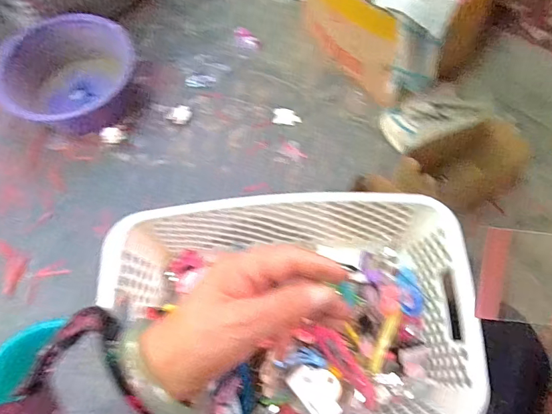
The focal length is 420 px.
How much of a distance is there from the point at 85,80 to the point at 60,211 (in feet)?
1.06

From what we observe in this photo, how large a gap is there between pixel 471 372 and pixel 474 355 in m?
0.01

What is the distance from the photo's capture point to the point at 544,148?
37.78 inches

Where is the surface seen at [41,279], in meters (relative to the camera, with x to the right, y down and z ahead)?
(-0.481, 0.152, 0.939)

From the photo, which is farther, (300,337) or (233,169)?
(233,169)

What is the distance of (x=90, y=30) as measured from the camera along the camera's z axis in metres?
1.06

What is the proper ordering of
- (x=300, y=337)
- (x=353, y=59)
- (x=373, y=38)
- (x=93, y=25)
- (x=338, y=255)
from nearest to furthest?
(x=300, y=337) → (x=338, y=255) → (x=373, y=38) → (x=353, y=59) → (x=93, y=25)

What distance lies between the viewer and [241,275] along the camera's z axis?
0.838 ft

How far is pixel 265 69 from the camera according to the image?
3.581 ft

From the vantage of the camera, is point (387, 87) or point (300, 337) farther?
point (387, 87)

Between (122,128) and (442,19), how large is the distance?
0.73 metres

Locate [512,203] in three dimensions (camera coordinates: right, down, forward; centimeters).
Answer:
(52.6, -0.8, 87.6)

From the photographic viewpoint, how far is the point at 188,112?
3.415 feet

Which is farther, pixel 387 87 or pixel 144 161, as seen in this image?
pixel 144 161

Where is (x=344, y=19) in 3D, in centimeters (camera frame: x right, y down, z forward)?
(14.6, -39.0, 87.7)

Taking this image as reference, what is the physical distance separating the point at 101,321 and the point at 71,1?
1.05 m

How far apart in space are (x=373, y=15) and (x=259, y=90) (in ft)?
1.18

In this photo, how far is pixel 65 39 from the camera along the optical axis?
3.444 feet

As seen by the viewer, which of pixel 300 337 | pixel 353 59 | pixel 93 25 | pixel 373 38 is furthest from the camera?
pixel 93 25

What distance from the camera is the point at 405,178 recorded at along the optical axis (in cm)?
73.9

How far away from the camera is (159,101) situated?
3.451ft

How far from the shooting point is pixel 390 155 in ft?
3.15

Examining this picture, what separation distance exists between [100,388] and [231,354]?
73 mm
